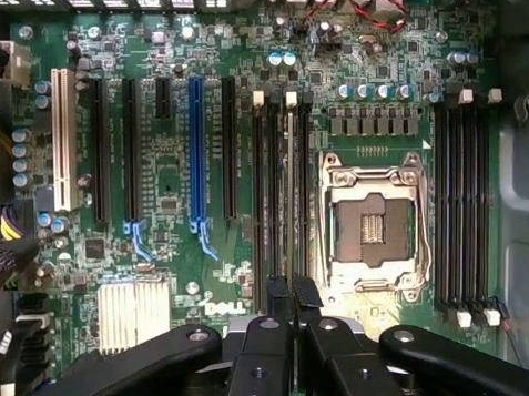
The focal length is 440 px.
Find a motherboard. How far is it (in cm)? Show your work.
Pixel: (202, 155)
Opposite edges: (15, 189), (496, 164)
Span in pixels = √((496 − 15)² + (189 − 164)²) = 482 px
Physical span ≈ 32.1 cm
Distance from the camera = focal length × physical span ÷ span in pixels = 440 × 32.1 ÷ 482 = 29.3 cm
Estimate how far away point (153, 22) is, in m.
0.280
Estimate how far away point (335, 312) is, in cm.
29.3
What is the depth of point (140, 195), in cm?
27.9
